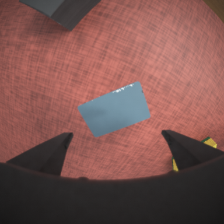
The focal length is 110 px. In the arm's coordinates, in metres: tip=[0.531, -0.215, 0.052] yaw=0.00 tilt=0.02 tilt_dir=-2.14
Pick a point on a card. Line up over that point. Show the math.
Card: at (115, 110)
Spot straight below the gripper: (116, 111)
Offset right in the picture ≈ -0.001 m
Offset up in the picture ≈ 0.001 m
Picture right, in the arm's axes = (cos(yaw), sin(yaw)) = (cos(0.00), sin(0.00)) = (1.000, 0.000)
Picture up, in the arm's axes = (-sin(yaw), cos(yaw)) = (0.000, 1.000)
Move = offset right × picture right + offset up × picture up = -0.001 × (1.000, 0.000) + 0.001 × (0.000, 1.000) = (-0.001, 0.001) m
New position = tip + move = (0.531, -0.215) + (-0.001, 0.001) = (0.530, -0.214) m
Length of the move = √((-0.001)² + 0.001²) = 0.001 m
Lined up before moving (within 0.02 m)? 0.001 < 0.02, so yes
